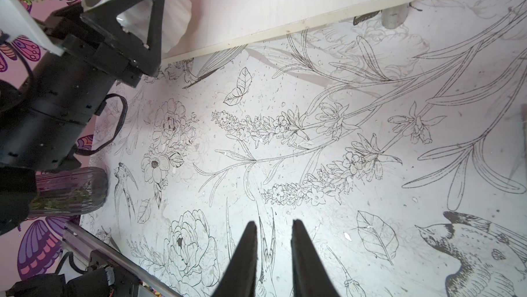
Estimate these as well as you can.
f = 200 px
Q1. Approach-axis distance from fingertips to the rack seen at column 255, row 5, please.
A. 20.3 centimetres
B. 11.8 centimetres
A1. A.

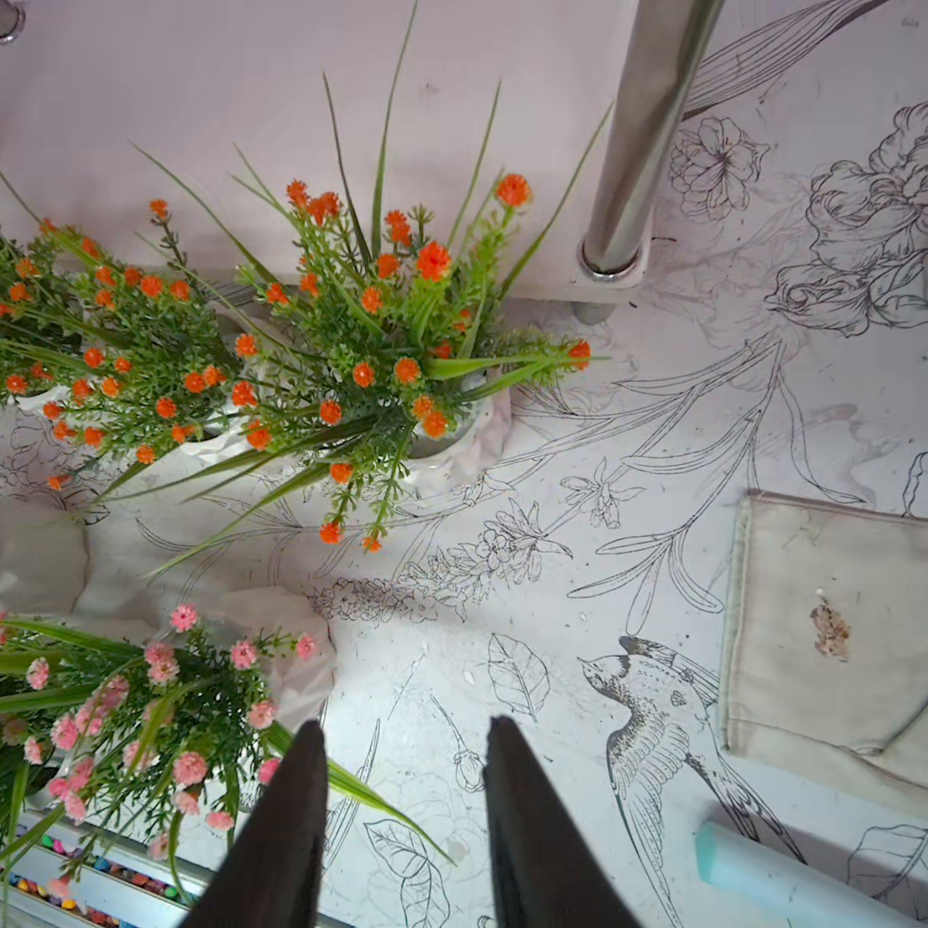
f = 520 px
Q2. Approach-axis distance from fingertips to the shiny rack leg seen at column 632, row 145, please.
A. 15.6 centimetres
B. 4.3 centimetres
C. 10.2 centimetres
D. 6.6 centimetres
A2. A.

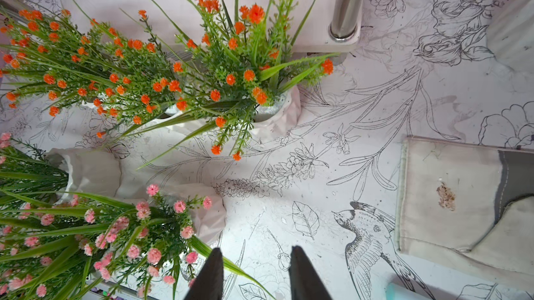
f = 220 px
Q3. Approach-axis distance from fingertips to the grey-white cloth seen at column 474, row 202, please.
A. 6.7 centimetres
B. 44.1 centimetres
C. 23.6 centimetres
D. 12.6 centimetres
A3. D.

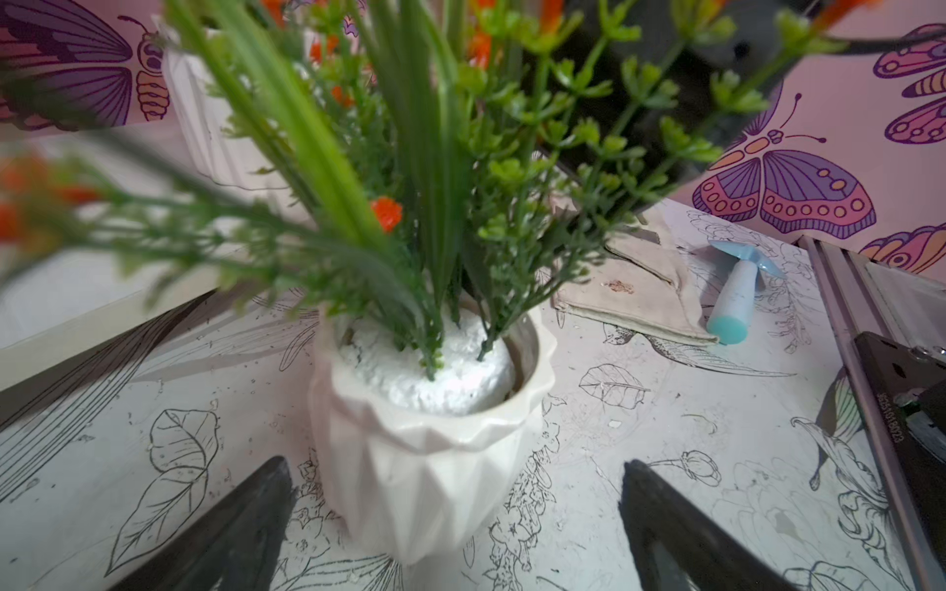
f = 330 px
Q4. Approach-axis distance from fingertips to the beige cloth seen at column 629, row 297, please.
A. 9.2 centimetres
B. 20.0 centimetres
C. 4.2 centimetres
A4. B.

